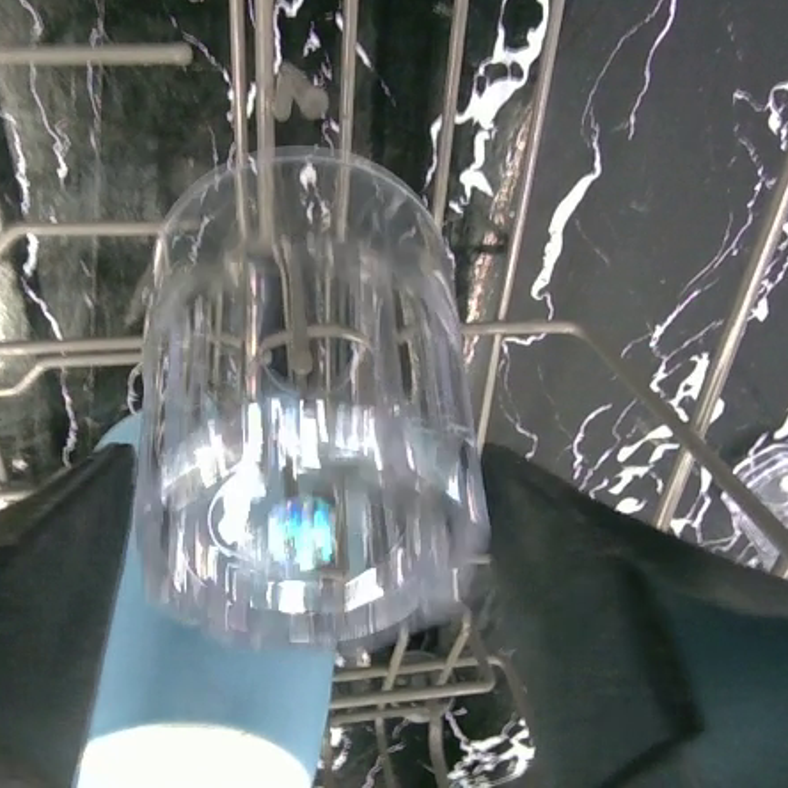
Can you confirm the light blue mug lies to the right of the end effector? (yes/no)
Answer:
No
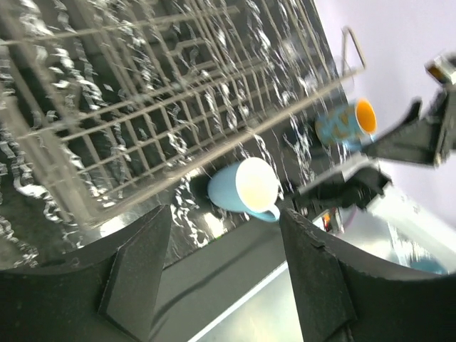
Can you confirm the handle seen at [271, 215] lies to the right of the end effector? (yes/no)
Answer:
Yes
